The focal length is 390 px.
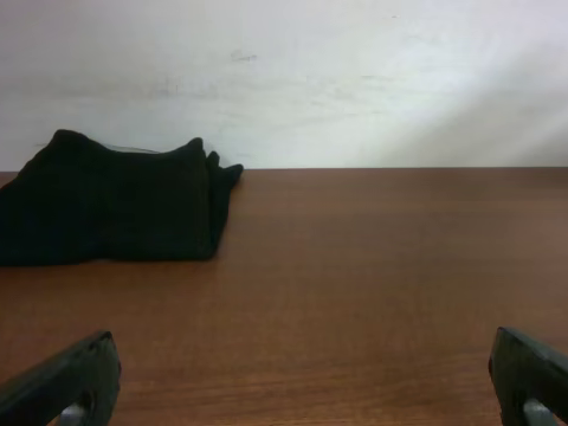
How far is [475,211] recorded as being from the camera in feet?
1.66

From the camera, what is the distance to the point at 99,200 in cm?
47.2

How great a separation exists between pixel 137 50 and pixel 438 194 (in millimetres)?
477

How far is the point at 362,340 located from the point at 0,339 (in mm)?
298

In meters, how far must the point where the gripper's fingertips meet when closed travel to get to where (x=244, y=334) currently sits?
0.25

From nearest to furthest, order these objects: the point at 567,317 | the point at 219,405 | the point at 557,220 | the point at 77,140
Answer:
the point at 219,405
the point at 567,317
the point at 557,220
the point at 77,140

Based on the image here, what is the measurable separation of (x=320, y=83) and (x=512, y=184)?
34.0 centimetres

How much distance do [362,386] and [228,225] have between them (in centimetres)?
26.3

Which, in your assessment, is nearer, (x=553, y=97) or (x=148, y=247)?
(x=148, y=247)

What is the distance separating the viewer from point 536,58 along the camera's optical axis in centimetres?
55.6

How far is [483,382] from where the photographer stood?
0.914 feet

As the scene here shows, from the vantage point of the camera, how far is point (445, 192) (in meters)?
0.56

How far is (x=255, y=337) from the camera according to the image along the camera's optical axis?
1.062 ft

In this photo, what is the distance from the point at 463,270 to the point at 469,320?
0.245ft

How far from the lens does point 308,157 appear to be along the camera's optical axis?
62.9cm

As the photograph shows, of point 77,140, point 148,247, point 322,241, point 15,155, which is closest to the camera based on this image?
point 148,247

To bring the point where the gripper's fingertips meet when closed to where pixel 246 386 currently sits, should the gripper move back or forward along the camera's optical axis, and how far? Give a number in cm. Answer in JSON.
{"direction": "forward", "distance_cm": 18.8}

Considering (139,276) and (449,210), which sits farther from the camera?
(449,210)

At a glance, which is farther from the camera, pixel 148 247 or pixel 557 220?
pixel 557 220

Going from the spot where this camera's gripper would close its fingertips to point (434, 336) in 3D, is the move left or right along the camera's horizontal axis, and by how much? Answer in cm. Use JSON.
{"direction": "right", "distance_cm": 12.4}

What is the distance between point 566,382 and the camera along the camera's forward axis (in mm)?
65

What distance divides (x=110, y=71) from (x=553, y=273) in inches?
24.51

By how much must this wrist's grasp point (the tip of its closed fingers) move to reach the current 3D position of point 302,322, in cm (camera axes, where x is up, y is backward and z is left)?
(-6.2, -24.2, -1.1)

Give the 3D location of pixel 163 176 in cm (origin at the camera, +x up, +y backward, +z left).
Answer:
(4.6, -50.6, 15.4)

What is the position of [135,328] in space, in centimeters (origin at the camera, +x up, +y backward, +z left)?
(-9.9, -33.6, 12.6)

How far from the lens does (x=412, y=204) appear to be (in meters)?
0.53

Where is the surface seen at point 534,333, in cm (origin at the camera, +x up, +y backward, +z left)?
(-10.5, -32.0, -21.9)
